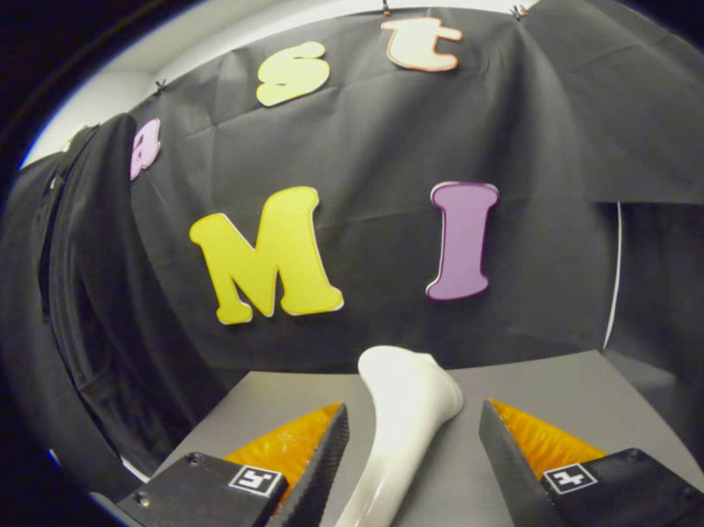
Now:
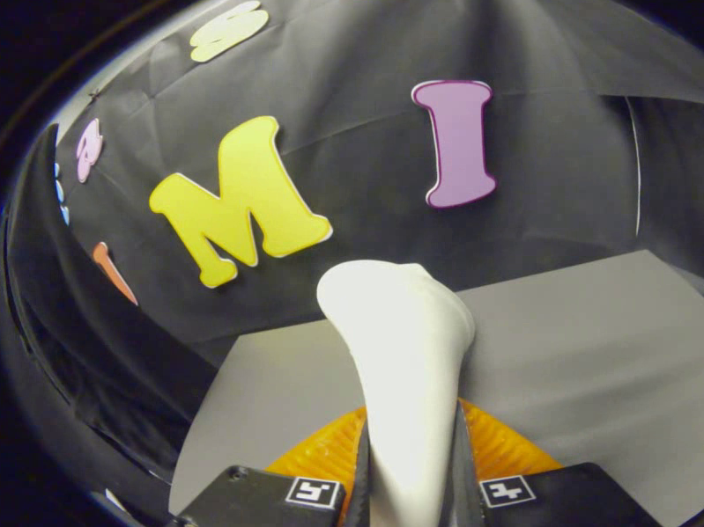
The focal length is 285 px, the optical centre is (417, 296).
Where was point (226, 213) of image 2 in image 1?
[257, 264]
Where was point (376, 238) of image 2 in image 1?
[379, 316]
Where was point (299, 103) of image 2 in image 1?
[339, 182]
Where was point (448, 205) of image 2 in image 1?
[443, 298]
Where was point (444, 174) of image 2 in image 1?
[445, 271]
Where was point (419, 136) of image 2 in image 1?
[430, 234]
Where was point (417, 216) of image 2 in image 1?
[416, 303]
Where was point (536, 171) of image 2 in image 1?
[525, 274]
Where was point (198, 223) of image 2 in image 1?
[229, 265]
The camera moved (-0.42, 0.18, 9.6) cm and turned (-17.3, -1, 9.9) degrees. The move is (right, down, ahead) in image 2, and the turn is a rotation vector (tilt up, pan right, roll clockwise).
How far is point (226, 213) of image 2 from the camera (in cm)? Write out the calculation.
In image 1: (257, 264)
Lens distortion: too large to triangulate
Depth ≈ 45.3 cm
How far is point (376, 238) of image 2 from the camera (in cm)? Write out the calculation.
In image 1: (379, 316)
Lens distortion: too large to triangulate
Depth ≈ 56.0 cm
